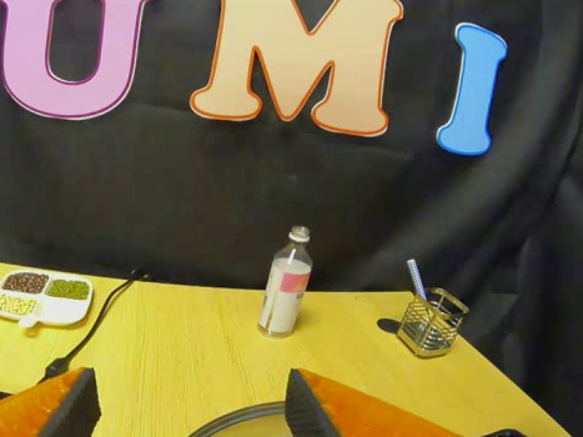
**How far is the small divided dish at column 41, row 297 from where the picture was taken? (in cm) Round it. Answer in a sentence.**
The estimated depth of the small divided dish at column 41, row 297 from the camera is 49 centimeters.

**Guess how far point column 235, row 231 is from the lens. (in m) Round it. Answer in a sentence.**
From the viewpoint of this photo, point column 235, row 231 is 0.70 meters away.

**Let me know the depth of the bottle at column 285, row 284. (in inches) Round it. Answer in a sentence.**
Relative to the camera, the bottle at column 285, row 284 sits at a depth of 22 inches.

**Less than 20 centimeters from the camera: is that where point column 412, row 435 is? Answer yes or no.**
Yes.

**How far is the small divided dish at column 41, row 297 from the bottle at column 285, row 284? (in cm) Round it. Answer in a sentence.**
The real-world distance between the small divided dish at column 41, row 297 and the bottle at column 285, row 284 is approximately 36 centimeters.

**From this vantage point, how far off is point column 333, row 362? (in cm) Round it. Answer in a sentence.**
Looking through the camera, point column 333, row 362 is about 54 centimeters away.

